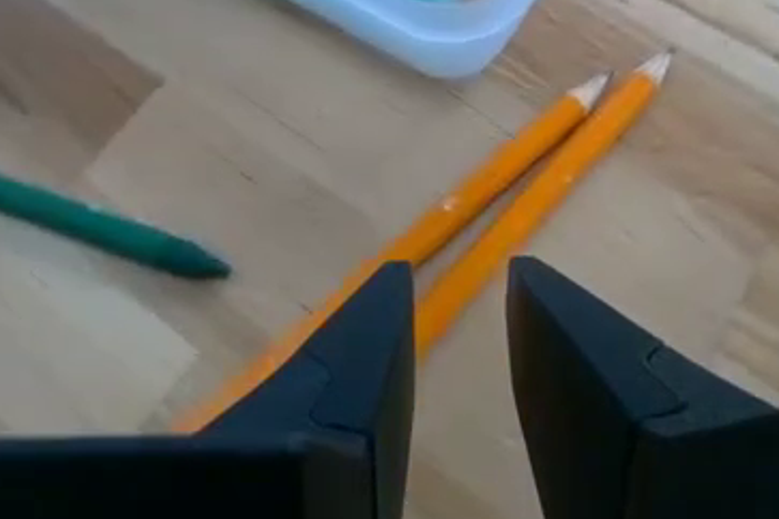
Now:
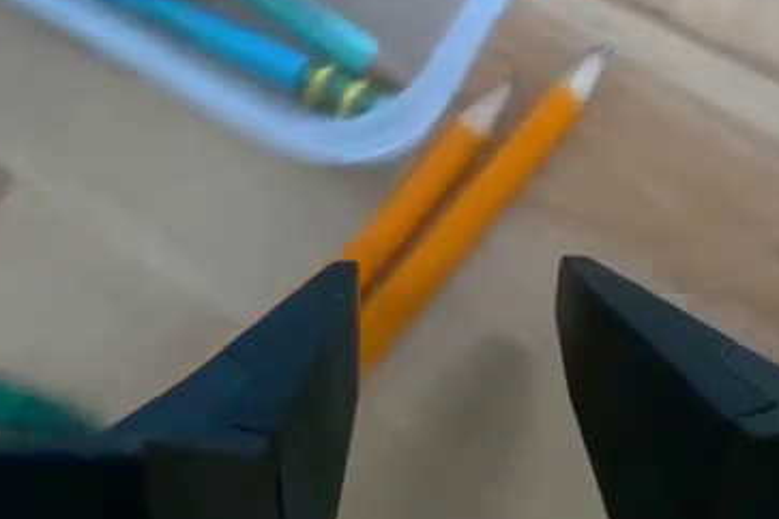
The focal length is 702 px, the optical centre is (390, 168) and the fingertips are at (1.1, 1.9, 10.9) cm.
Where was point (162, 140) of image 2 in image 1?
[282, 56]
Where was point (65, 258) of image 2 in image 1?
[200, 141]
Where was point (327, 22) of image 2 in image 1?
out of view
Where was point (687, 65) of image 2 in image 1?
[690, 33]
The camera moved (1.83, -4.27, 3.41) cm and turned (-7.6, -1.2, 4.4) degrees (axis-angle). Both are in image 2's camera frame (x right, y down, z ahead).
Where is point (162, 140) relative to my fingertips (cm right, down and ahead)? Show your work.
Match in image 1: (282, 56)
Lens distortion: small
With the camera's turn undone = (282, 56) rotated by (7.6, 1.2, -4.4) degrees = (282, -33)
Parallax in y = -33 - 140 = -173 px
Pixels from centre = -33 - 168 = -201 px
Depth = (focal length * move down - pixels from centre * move ahead) / parallax = (702 * (-4.27) - (-201) * 3.41) / (-173) = (-2997.54 - (-685.41)) / (-173) = -2312.13 / (-173) = 13.4 cm
Right of the camera = (x - centre x) * depth / focal length = (162 - 390) * 13.4 / 702 = -4.4 cm
Down from the camera = (y - centre y) * depth / focal length = (140 - 168) * 13.4 / 702 = -0.5 cm
From the fingertips = (right, down, depth) - fingertips = (-4.4, -0.5, 13.4) - (1.1, 1.9, 10.9) = (-5.5, -2.4, 2.5) cm
Is that point where the fingertips would close? no
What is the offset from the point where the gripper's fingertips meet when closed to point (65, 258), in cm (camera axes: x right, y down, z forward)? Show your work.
Match in image 1: (200, 141)
Lens distortion: small
With the camera's turn undone = (200, 141) rotated by (7.6, 1.2, -4.4) degrees = (208, 62)
Parallax in y = 62 - 258 = -196 px
Pixels from centre = 62 - 168 = -106 px
Depth = (focal length * move down - pixels from centre * move ahead) / parallax = (702 * (-4.27) - (-106) * 3.41) / (-196) = (-2997.54 - (-361.46)) / (-196) = -2636.08 / (-196) = 13.4 cm
Right of the camera = (x - centre x) * depth / focal length = (65 - 390) * 13.4 / 702 = -6.2 cm
Down from the camera = (y - centre y) * depth / focal length = (258 - 168) * 13.4 / 702 = 1.7 cm
From the fingertips = (right, down, depth) - fingertips = (-6.2, 1.7, 13.4) - (1.1, 1.9, 10.9) = (-7.3, -0.2, 2.5) cm
Is that point where the fingertips would close? no
